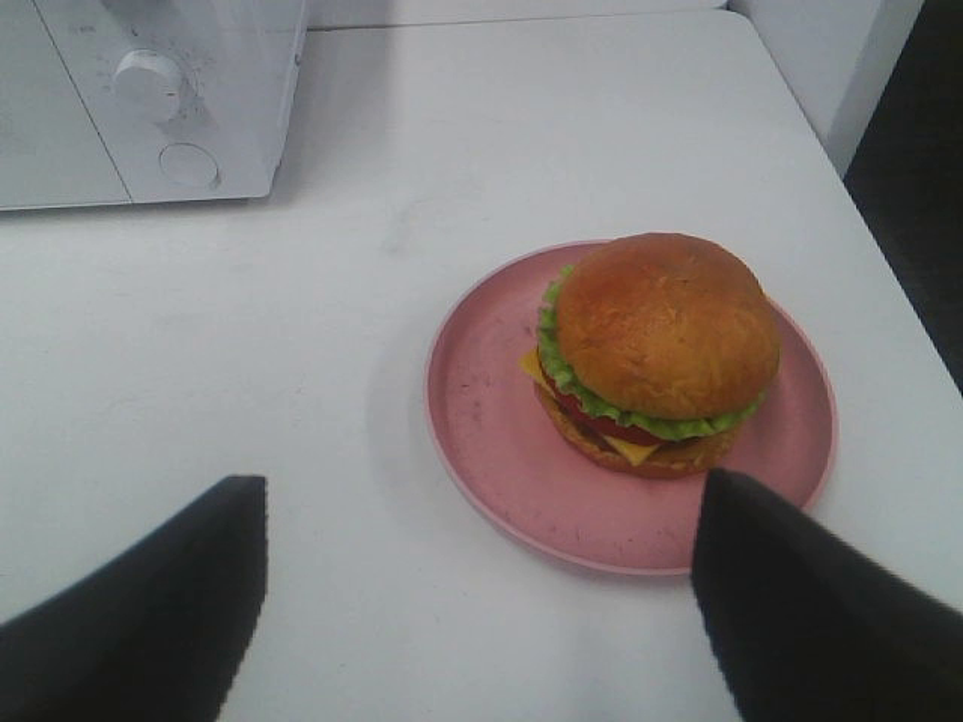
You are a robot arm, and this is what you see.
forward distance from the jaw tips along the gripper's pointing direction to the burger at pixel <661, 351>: 19.7 cm
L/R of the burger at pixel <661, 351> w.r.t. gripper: right
